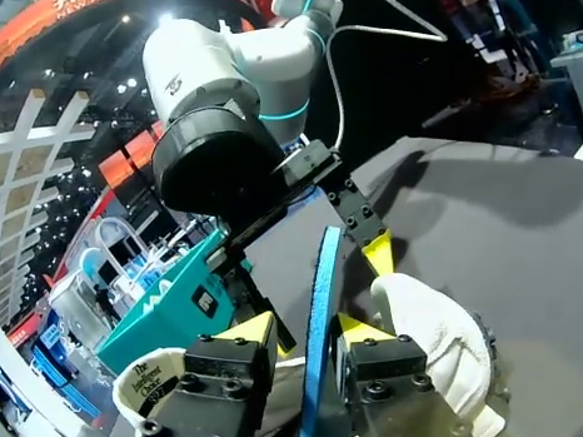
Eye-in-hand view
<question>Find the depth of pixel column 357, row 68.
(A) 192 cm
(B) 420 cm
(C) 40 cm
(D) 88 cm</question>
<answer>(A)</answer>
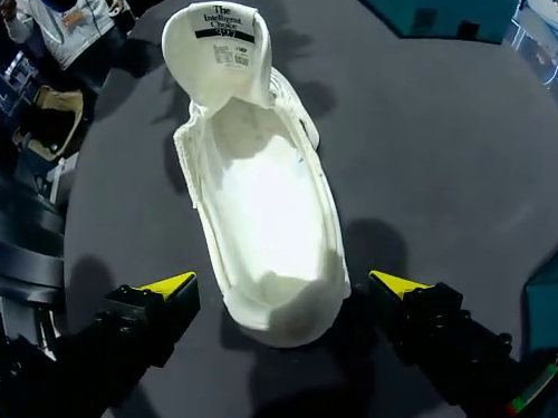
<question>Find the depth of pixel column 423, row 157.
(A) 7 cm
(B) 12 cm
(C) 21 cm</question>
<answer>(C)</answer>
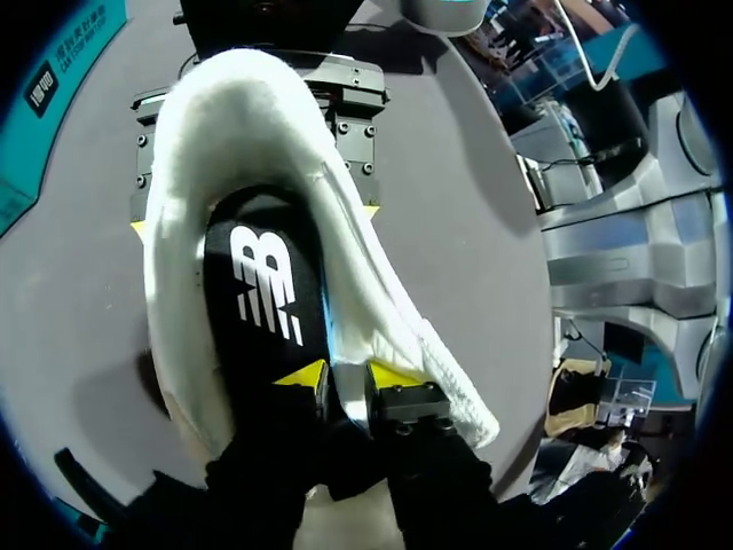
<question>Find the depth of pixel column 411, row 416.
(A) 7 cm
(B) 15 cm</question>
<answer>(A)</answer>
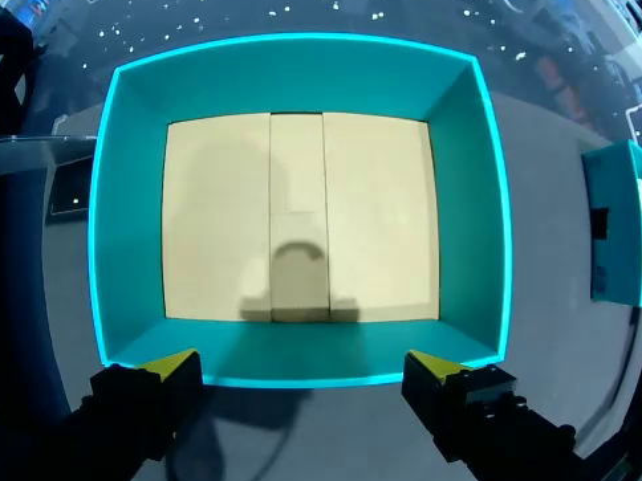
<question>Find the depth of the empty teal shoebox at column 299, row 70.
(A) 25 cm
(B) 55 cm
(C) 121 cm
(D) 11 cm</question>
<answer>(A)</answer>
